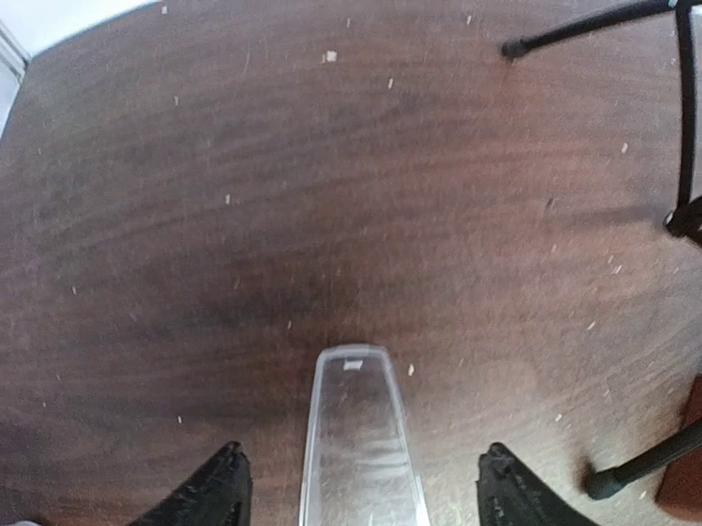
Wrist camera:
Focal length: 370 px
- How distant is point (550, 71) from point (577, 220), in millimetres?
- 146 mm
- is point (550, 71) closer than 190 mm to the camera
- no
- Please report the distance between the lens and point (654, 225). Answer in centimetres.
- 22.4 cm
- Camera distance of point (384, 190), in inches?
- 8.9 in
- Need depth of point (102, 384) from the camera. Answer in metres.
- 0.190 m
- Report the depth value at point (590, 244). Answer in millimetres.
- 218 mm
